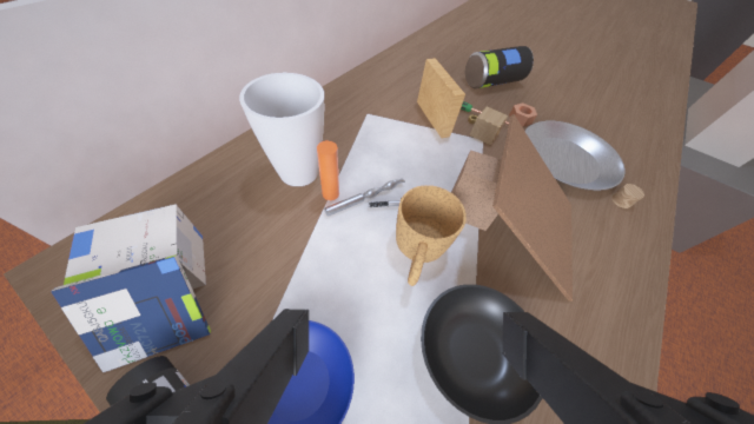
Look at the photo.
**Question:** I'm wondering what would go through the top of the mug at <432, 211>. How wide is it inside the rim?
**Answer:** ~70mm.

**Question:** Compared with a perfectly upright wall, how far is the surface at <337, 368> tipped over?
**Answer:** ~50°.

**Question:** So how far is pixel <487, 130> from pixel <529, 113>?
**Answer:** ~126mm.

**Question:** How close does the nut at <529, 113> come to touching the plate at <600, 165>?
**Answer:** ~15mm.

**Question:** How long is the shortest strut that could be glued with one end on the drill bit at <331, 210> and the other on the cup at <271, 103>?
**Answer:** ~53mm.

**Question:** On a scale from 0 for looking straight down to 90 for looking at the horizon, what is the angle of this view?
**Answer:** ~35°.

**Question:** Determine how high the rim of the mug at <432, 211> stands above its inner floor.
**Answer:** ~56mm.

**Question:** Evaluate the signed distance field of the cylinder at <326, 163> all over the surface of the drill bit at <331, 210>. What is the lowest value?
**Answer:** ~12mm.

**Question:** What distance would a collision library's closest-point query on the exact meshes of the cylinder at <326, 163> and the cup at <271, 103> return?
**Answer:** ~10mm.

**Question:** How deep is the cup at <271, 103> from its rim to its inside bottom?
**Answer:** ~122mm.

